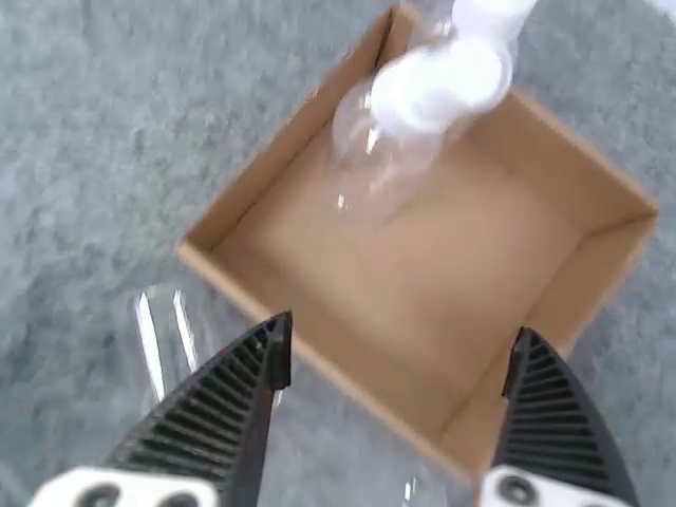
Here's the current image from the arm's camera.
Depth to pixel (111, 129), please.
258 millimetres
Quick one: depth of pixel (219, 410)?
96 millimetres
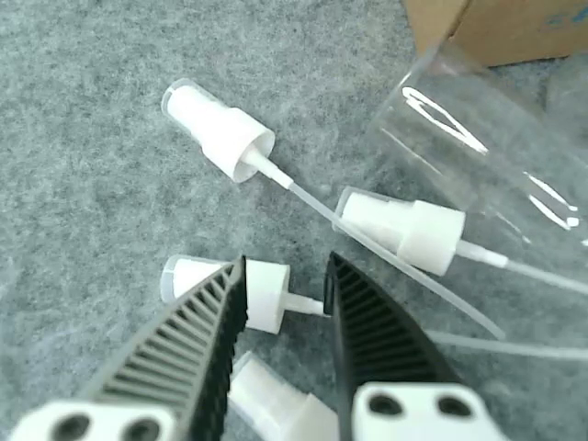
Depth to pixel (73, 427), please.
70 millimetres
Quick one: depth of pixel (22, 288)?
175 millimetres
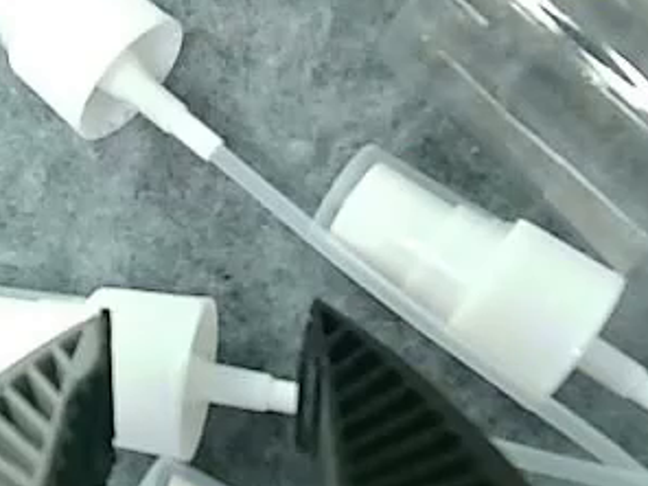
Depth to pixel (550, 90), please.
162 millimetres
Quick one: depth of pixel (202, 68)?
180 millimetres
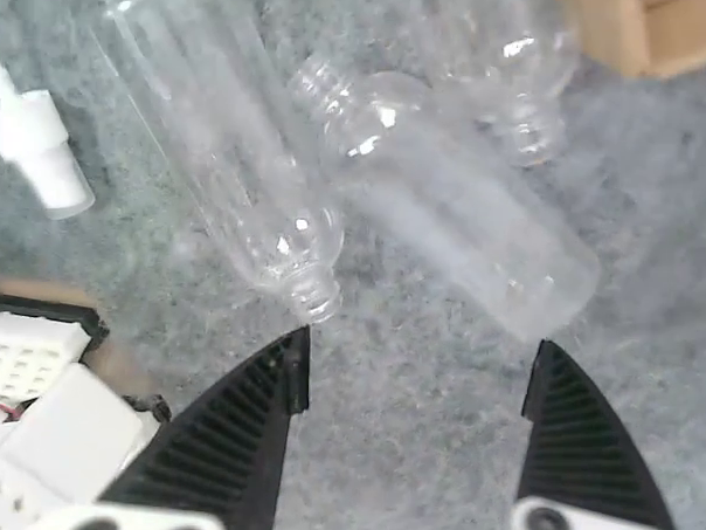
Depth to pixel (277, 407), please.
112 millimetres
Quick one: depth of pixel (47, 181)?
193 millimetres
